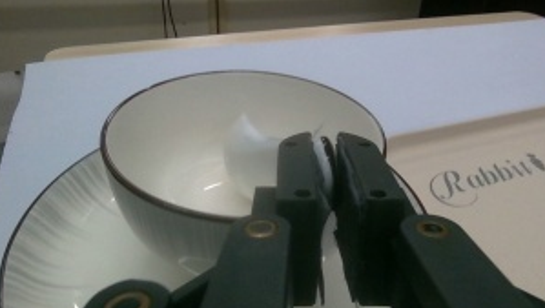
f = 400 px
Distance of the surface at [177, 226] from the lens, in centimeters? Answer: 12.5 cm
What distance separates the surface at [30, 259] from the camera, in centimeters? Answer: 16.4 cm
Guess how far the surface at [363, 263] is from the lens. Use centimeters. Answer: 8.0 cm
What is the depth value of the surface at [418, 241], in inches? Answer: 2.6 in
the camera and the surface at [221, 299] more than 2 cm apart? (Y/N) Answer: Y
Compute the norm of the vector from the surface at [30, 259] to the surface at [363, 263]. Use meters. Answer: 0.145 m
